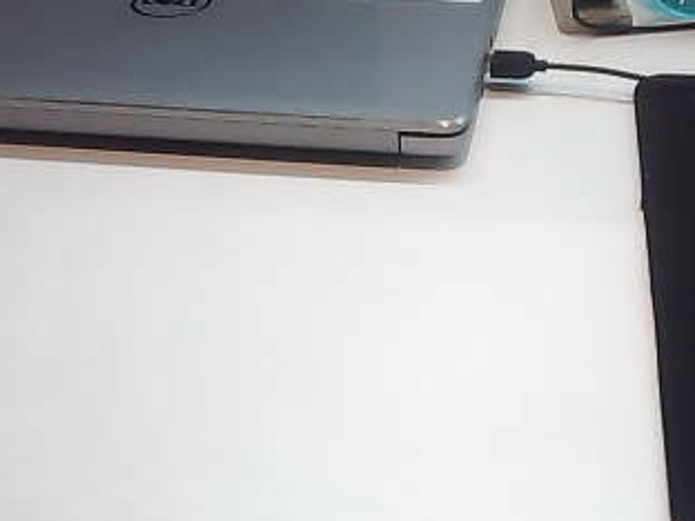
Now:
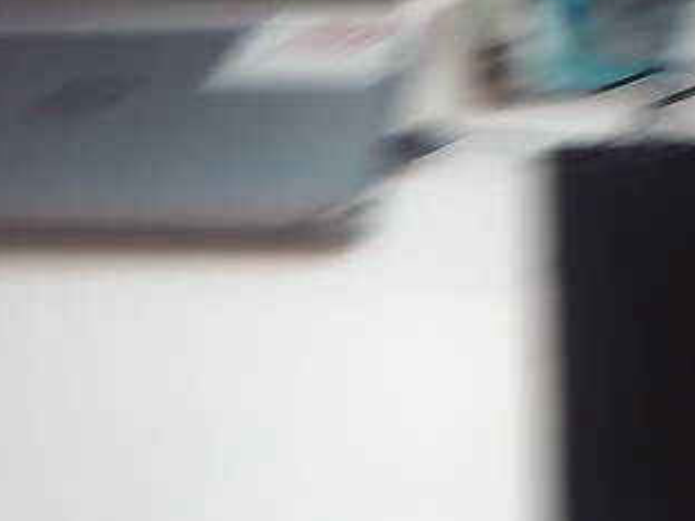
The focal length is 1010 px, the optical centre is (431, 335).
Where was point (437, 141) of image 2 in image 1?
[532, 67]
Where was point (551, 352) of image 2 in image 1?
[661, 287]
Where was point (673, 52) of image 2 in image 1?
out of view
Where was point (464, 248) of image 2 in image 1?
[564, 176]
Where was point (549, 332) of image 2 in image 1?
[657, 266]
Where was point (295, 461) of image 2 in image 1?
[400, 380]
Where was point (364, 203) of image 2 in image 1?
[464, 124]
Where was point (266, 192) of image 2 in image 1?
[362, 106]
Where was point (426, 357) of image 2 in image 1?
[530, 284]
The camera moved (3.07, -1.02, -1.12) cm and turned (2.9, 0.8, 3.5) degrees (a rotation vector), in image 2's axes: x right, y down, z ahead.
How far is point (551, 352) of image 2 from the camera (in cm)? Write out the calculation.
In image 1: (661, 287)
Lens distortion: small
Corrected for the turn = (661, 287) rotated by (-2.9, -0.8, -3.5) degrees = (644, 325)
Disparity in x = 644 - 551 = 93 px
Pixels from centre = 644 - 431 = 213 px
Depth = (focal length * move right - pixels from centre * move ahead) / disparity = (1010 * 3.07 - 213 * (-1.12)) / 93 = (3100.7 - (-238.56)) / 93 = 3339.26 / 93 = 35.9 cm
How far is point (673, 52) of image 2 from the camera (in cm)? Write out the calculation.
In image 1: out of view, so can't triangulate
Depth by eye: about 55.7 cm
